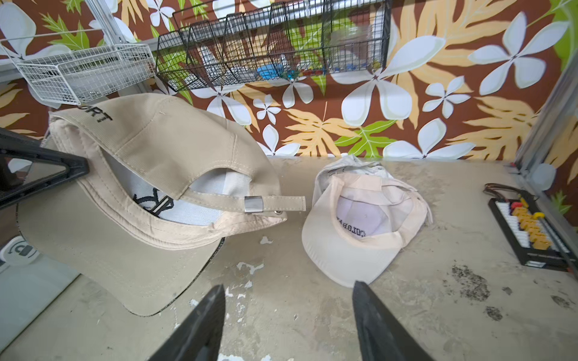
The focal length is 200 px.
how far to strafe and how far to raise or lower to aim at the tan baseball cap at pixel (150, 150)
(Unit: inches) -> left by 5.4, up by 0.9
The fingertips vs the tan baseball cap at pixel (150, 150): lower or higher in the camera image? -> lower
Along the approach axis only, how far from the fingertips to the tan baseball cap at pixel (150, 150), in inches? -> 5.1
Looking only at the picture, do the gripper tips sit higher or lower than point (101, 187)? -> lower
